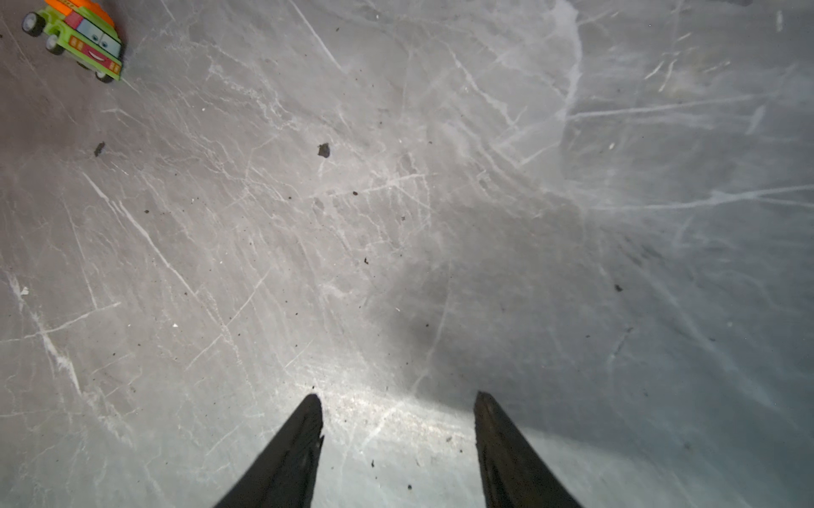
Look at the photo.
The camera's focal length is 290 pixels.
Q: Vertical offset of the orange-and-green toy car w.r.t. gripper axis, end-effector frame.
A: 12.0 cm up
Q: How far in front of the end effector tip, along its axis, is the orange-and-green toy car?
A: ~14.3 cm
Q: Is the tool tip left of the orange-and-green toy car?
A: no
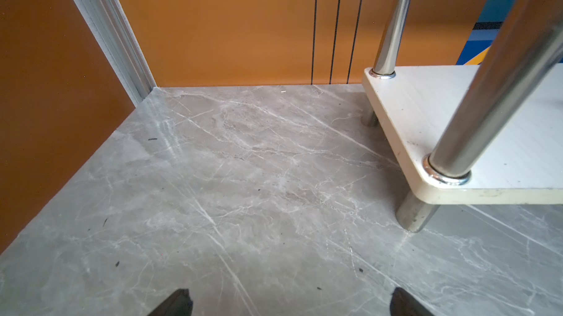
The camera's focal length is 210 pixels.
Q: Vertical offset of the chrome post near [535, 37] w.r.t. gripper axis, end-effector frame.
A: 9.9 cm up
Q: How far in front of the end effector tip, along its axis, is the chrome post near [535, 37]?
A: ~4.1 cm
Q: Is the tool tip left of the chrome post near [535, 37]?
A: yes
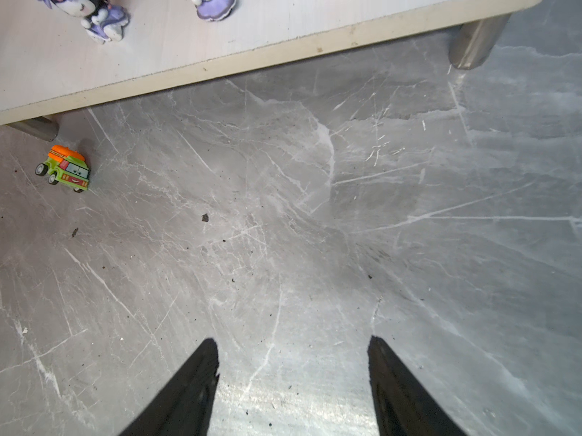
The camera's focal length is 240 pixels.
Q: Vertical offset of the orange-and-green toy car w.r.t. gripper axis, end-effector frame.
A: 1.0 cm up
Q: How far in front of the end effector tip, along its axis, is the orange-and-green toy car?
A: ~18.6 cm
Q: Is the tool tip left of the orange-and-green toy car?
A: no
